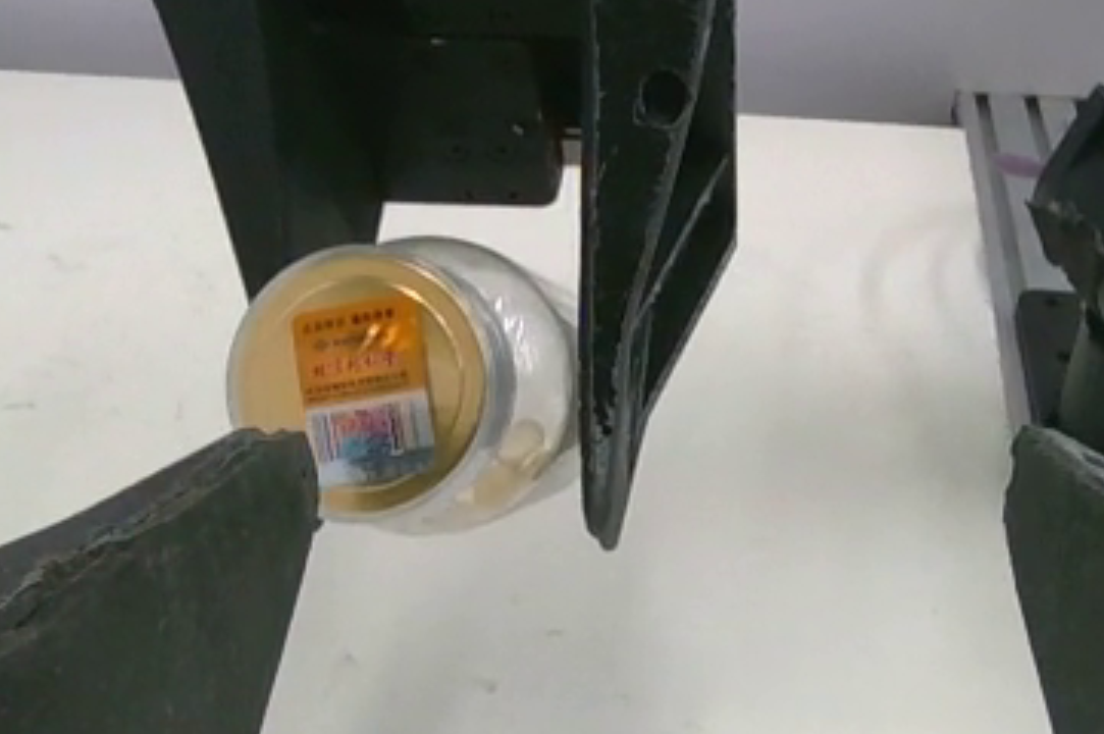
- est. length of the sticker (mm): 26
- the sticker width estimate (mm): 18
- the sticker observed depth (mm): 170
